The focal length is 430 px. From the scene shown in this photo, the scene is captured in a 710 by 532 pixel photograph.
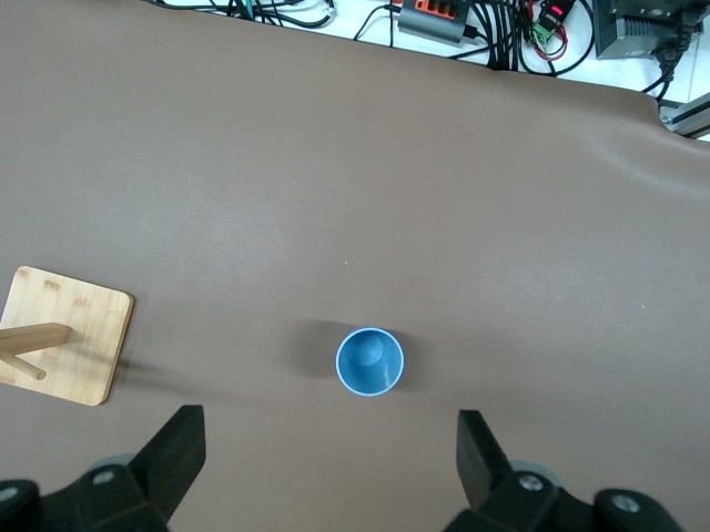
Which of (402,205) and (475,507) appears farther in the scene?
(402,205)

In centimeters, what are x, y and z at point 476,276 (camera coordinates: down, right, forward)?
(0.8, 16.8, 61.1)

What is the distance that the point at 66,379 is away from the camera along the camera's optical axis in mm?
581

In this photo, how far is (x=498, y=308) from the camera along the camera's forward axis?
0.611 m

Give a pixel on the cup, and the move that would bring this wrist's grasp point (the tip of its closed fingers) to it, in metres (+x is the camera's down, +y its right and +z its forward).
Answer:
(371, 361), offset (0.064, 0.028, 0.431)

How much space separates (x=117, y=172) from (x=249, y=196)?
189 millimetres

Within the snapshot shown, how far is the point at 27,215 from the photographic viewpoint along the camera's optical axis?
59.5 centimetres

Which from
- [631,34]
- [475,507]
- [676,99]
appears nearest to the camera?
[475,507]

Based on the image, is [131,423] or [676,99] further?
[676,99]

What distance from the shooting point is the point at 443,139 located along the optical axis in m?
0.616

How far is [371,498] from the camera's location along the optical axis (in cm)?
59.6

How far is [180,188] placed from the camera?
603 millimetres

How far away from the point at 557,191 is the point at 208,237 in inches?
19.83

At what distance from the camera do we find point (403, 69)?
0.618m

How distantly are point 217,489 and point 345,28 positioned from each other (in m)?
0.681

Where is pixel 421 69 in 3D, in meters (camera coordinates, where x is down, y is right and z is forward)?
(-0.292, 0.090, 0.619)

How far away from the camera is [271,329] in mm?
600

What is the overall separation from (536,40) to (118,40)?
23.62 inches
